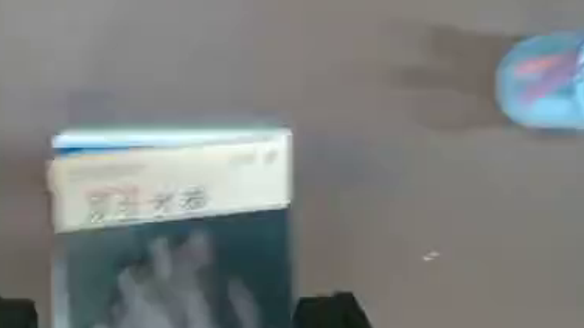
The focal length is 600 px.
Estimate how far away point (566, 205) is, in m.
0.557
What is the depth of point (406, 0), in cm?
51.4
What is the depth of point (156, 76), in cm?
47.1
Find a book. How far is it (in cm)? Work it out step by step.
Pixel: (174, 266)
Opposite edges: (53, 298), (292, 295)
Span in pixels = sqrt((292 - 53)**2 + (298 - 295)**2) = 239 px
True span ~ 17.2 cm
Depth = focal length * true span / span in pixels = 600 * 17.2 / 239 = 43.2 cm
